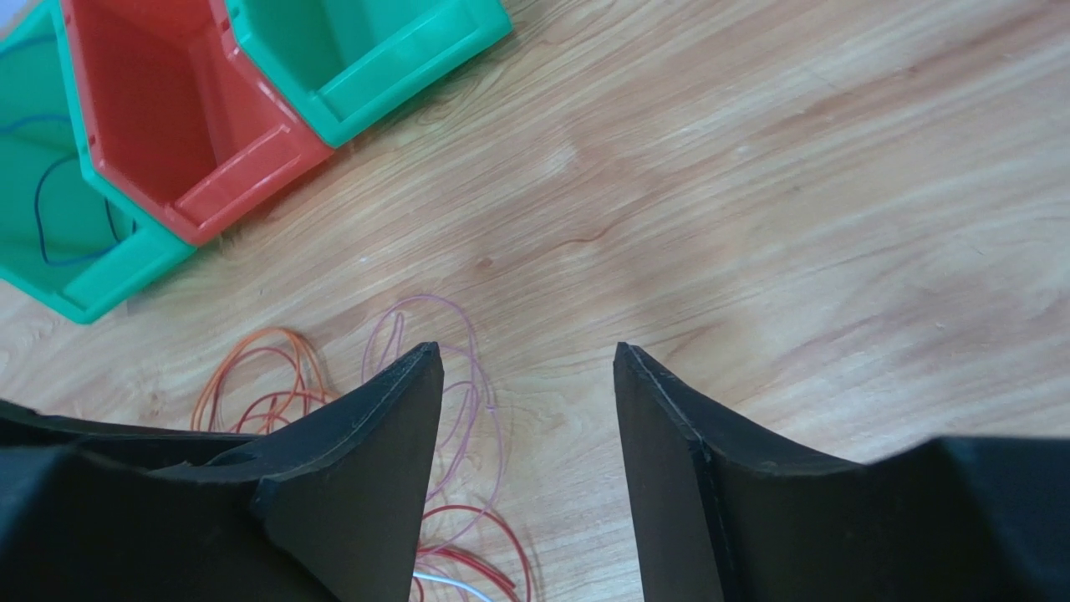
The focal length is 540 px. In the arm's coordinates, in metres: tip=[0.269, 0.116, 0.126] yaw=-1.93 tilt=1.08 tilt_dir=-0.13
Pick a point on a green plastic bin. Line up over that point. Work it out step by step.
Green plastic bin: pixel (303, 43)
Going straight down, the gripper lands at: (626, 369)
Error right in the image: about -0.166 m
Error up in the image: about 0.183 m
Image right, in the arm's axes = (cos(yaw), sin(yaw)) = (cos(-1.93), sin(-1.93)) = (-0.352, -0.936)
Image up, in the arm's axes = (-sin(yaw), cos(yaw)) = (0.936, -0.352)
Move = error right * image right + error up * image up = -0.166 * (-0.352, -0.936) + 0.183 * (0.936, -0.352) = (0.230, 0.091) m
Goal = tip + move = (0.269, 0.116) + (0.230, 0.091) = (0.499, 0.207) m
Length of the move = sqrt(0.230^2 + 0.091^2) = 0.247 m
Lined up to begin with (within 0.02 m)? 0.247 >= 0.02, so no
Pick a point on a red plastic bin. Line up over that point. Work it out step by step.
Red plastic bin: pixel (202, 143)
Going straight down, the gripper lands at: (626, 369)
Error right in the image: about -0.287 m
Error up in the image: about 0.158 m
Image right, in the arm's axes = (cos(yaw), sin(yaw)) = (cos(-1.93), sin(-1.93)) = (-0.352, -0.936)
Image up, in the arm's axes = (-sin(yaw), cos(yaw)) = (0.936, -0.352)
Move = error right * image right + error up * image up = -0.287 * (-0.352, -0.936) + 0.158 * (0.936, -0.352) = (0.249, 0.213) m
Goal = tip + move = (0.269, 0.116) + (0.249, 0.213) = (0.518, 0.329) m
Length of the move = sqrt(0.249^2 + 0.213^2) = 0.328 m
Lined up to begin with (within 0.02 m)? 0.328 >= 0.02, so no
